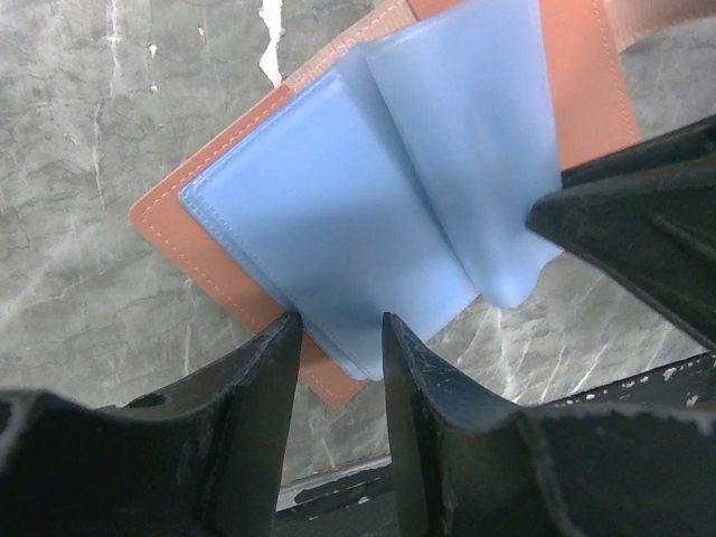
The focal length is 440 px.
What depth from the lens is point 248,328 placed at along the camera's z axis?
0.148m

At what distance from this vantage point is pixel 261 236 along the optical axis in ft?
0.422

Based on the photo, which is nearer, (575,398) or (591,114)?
(591,114)

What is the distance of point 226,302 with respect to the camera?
14.2 centimetres

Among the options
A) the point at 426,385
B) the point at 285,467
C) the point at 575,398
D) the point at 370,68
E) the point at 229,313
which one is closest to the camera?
the point at 426,385

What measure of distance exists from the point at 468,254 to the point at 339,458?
0.103m

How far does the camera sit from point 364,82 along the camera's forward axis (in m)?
0.122

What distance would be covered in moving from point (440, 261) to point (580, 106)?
0.253ft

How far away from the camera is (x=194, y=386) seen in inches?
3.26

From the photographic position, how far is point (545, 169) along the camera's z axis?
143mm

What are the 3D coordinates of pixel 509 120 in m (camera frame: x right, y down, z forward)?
(0.046, -0.045, 0.131)

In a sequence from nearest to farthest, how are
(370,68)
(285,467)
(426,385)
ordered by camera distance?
(426,385) → (370,68) → (285,467)

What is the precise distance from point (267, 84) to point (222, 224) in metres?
0.043

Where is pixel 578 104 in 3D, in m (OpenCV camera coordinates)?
(0.081, -0.061, 0.158)

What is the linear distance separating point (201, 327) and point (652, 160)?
0.153m

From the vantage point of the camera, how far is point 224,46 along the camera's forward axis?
0.119 metres

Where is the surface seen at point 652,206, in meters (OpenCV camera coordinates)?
(0.079, -0.017, 0.116)

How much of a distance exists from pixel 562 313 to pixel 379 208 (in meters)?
0.117

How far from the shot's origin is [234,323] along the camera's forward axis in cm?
14.8

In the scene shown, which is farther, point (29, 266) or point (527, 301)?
point (527, 301)

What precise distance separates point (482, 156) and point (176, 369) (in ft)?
0.395

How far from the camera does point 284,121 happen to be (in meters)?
0.120

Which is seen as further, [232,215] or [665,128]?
[665,128]
